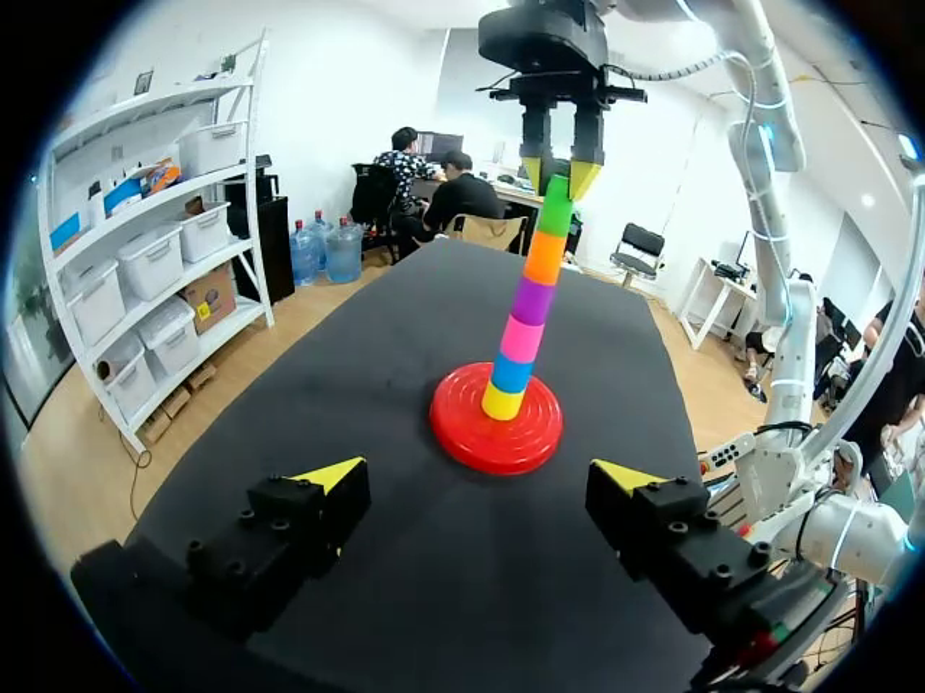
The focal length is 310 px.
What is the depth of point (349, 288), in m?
1.95
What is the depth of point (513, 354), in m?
0.31
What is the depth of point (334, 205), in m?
2.19
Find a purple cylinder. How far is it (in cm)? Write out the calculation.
Pixel: (535, 296)
Edges: (515, 297), (548, 307)
Size in the image = √((548 − 515)² + (307 − 297)²) = 34 px
Real size ≈ 3.3 cm
Distance = focal length × real size ÷ size in the image = 310 × 3.3 ÷ 34 = 30.1 cm
